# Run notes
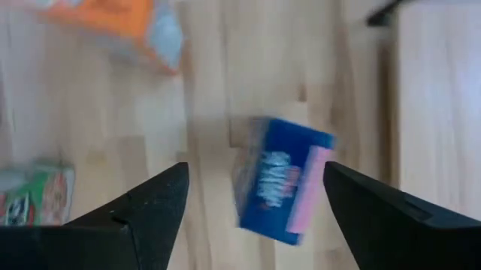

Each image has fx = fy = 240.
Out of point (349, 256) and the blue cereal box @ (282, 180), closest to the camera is the blue cereal box @ (282, 180).
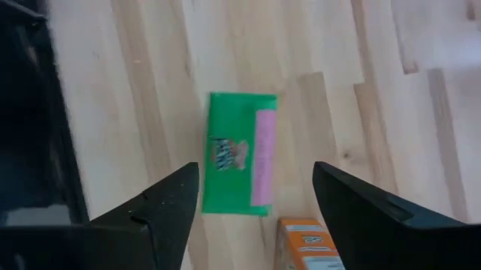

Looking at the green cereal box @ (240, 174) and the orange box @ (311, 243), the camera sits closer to the green cereal box.
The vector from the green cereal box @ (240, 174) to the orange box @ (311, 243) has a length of 12 centimetres.
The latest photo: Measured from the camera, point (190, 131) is 26 centimetres away.
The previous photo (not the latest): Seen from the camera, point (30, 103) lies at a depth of 25 centimetres.
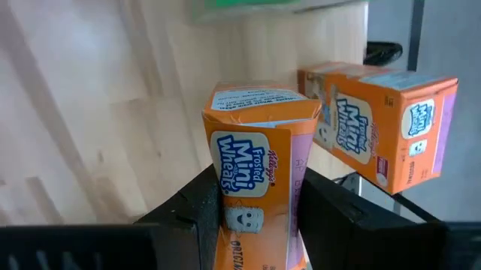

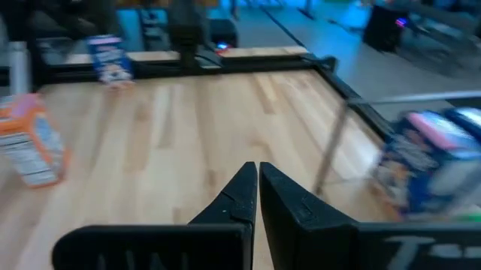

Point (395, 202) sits 29 centimetres from the camera.
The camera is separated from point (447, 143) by 22 centimetres.
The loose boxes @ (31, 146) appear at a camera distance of 33 centimetres.
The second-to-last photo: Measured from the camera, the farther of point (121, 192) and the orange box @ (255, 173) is point (121, 192).
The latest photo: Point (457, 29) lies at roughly 285 centimetres from the camera.
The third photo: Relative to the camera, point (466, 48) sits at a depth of 152 centimetres.
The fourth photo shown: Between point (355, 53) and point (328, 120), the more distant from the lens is point (355, 53).
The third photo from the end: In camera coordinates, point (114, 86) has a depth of 26 centimetres.
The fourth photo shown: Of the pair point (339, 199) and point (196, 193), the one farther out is point (196, 193).
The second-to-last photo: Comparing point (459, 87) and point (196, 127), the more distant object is point (459, 87).
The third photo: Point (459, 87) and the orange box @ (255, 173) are 214 centimetres apart.
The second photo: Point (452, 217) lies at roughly 27 centimetres from the camera.
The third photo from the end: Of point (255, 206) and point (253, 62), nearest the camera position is point (255, 206).
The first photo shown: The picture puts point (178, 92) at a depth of 26 centimetres.
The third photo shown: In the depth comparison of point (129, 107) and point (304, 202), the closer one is point (304, 202).
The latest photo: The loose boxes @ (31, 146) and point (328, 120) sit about 52 centimetres from each other.
